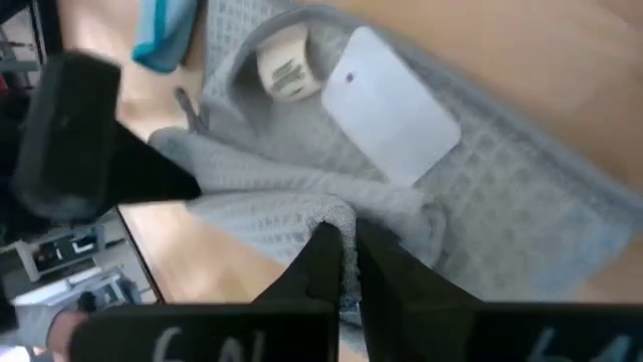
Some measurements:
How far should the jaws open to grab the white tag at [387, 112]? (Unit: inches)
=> 1.4 in.
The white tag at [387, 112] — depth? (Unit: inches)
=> 4.7 in.
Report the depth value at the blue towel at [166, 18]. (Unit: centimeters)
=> 19.8 cm.
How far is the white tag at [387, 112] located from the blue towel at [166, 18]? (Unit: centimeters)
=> 16.2 cm.
